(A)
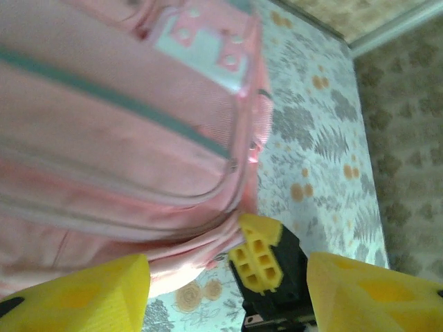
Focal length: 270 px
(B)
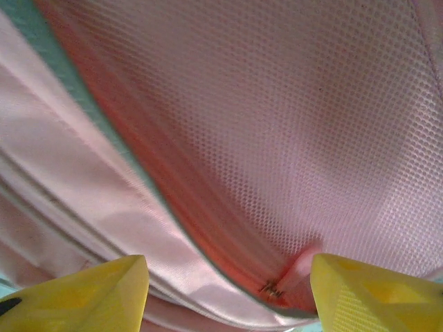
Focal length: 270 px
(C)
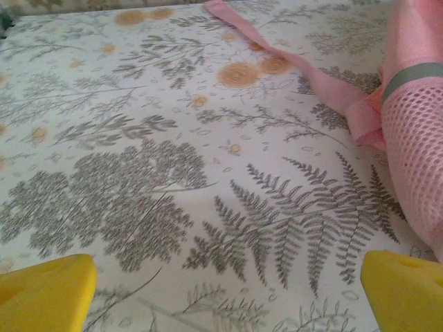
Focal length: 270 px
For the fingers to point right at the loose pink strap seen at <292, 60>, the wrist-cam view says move up.
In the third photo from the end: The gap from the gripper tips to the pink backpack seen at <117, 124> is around 15.4 centimetres.
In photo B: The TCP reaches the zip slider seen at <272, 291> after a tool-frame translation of 2.3 centimetres to the right, 4.7 centimetres down and 2.7 centimetres forward.
